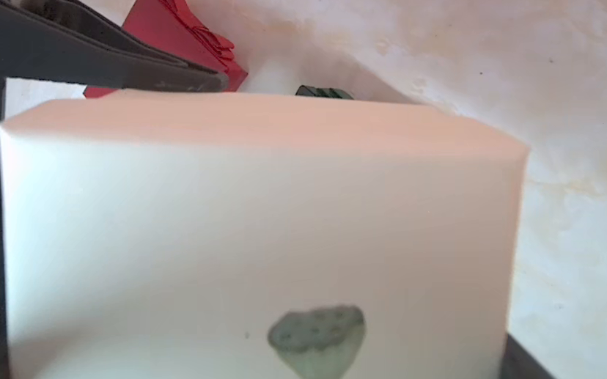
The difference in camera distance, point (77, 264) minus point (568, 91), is -168 millimeters.
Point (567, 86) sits 248 millimeters from the camera.
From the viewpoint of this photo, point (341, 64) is 285 millimeters away.
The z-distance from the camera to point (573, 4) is 242 millimeters.
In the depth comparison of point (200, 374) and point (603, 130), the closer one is point (200, 374).
